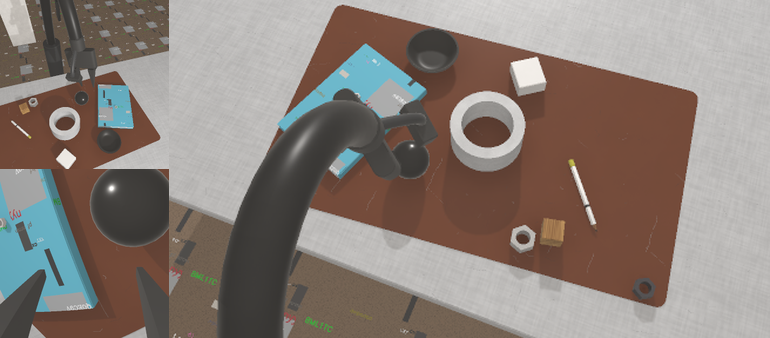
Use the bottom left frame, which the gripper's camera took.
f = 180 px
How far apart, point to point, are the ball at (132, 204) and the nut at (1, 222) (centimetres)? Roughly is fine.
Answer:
Roughly 15 cm in a straight line.
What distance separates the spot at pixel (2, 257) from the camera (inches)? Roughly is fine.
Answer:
Maybe 8 in.
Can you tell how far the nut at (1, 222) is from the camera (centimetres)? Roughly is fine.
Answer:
The nut at (1, 222) sits about 18 cm away.
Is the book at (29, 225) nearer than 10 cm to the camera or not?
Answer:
No
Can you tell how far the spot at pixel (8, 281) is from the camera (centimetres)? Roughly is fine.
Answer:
It's roughly 21 cm from the lens.
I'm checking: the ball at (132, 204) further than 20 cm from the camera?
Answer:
No
